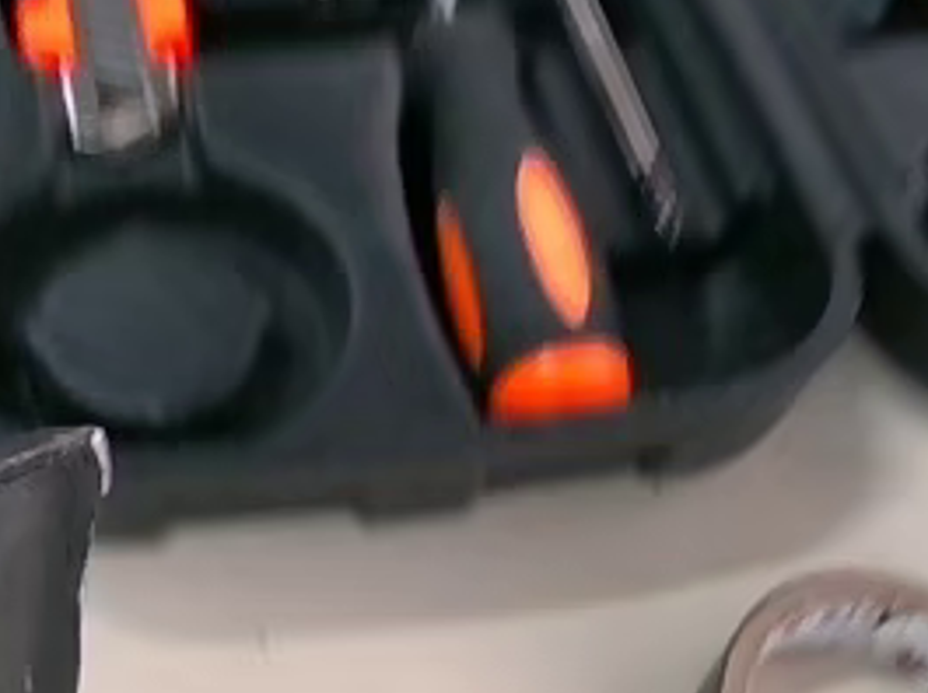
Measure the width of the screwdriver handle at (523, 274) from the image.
22mm
